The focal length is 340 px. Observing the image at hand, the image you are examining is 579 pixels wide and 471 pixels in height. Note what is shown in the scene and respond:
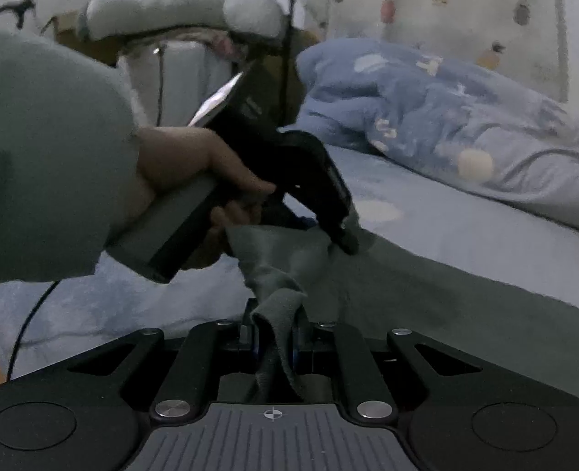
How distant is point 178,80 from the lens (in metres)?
1.003

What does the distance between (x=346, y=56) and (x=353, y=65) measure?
0.177 ft

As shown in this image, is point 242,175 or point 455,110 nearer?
point 242,175

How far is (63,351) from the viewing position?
216mm

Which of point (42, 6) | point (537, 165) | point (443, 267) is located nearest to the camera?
point (443, 267)

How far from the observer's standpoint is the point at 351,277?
1.073 ft

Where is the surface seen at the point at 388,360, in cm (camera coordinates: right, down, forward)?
(2.6, 3.2, 8.2)

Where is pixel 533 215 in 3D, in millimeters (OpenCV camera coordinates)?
(494, -36, 570)

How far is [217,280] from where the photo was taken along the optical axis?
324 millimetres

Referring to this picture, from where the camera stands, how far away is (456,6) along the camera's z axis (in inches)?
38.07

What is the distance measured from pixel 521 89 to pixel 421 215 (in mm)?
586

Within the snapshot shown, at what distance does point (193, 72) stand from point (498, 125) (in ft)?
3.048

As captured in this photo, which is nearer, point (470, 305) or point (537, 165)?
point (470, 305)

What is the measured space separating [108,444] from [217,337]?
47 mm

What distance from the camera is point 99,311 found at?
26.5 cm

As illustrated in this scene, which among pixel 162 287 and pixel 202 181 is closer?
pixel 202 181

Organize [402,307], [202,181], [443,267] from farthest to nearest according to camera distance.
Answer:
[443,267]
[402,307]
[202,181]

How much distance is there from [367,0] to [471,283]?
1322mm

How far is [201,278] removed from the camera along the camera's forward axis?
1.062 ft

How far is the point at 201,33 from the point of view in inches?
39.87

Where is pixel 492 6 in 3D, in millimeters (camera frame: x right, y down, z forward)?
(754, -822, 882)

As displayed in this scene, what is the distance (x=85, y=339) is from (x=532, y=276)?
505 mm

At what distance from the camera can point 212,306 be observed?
29.1 cm
